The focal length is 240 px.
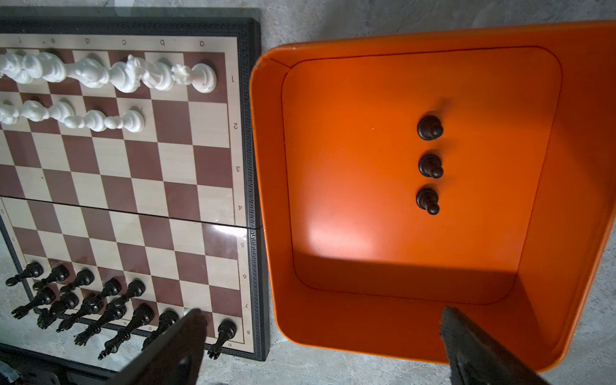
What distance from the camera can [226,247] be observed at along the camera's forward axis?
0.717 feet

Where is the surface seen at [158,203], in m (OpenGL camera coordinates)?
(-0.130, -0.009, -0.219)

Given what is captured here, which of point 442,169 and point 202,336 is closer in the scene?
point 202,336

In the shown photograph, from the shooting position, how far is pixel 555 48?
0.130 meters

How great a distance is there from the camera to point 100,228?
243 millimetres

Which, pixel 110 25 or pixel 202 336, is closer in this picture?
pixel 202 336

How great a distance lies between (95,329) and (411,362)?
30.8 centimetres

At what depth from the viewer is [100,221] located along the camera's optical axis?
240mm

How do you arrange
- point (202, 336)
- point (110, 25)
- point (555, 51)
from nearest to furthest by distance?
point (202, 336)
point (555, 51)
point (110, 25)

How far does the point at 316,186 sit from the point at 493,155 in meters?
0.128

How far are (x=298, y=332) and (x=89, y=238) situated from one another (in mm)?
225

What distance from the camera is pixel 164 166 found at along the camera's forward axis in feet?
0.675

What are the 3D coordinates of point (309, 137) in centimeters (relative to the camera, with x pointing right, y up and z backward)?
(0.2, 3.9, -18.3)

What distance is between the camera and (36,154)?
23.0 cm

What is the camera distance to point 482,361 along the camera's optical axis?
0.240 ft

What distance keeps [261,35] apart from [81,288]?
31.0cm

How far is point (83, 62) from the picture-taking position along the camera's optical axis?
0.600 feet
